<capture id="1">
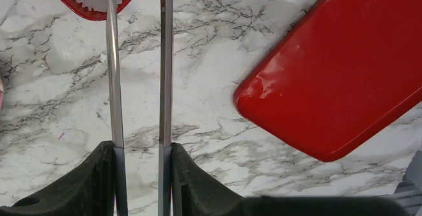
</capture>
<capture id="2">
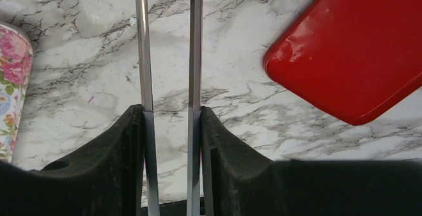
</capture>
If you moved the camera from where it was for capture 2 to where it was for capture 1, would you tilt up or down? Up.
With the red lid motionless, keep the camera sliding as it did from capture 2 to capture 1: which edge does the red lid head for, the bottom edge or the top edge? The bottom edge.
